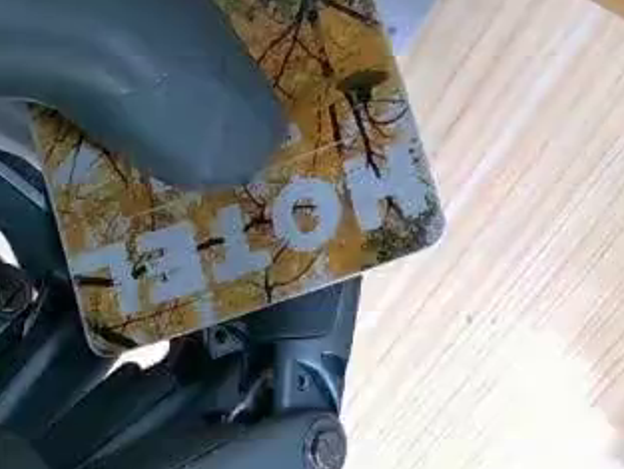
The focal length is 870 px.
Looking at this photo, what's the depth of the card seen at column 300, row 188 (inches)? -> I'd estimate 4.7 inches.
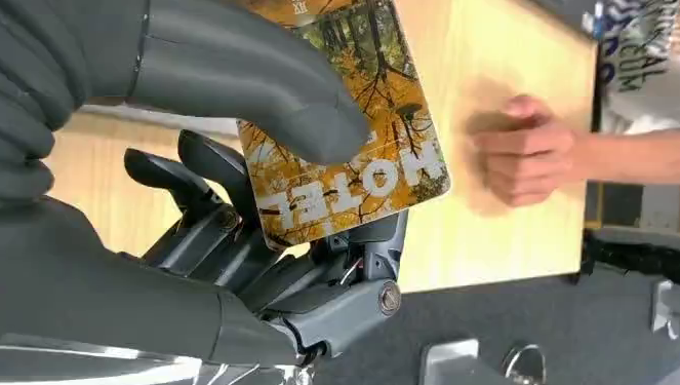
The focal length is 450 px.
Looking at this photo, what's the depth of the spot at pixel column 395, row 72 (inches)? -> I'd estimate 4.7 inches.
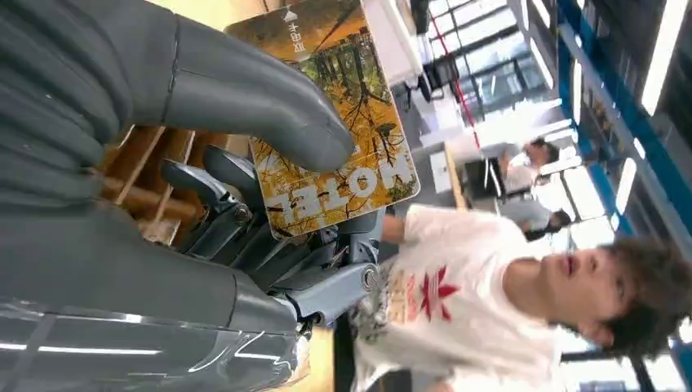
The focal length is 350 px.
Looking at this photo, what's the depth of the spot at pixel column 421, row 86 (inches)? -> I'd estimate 171.2 inches.
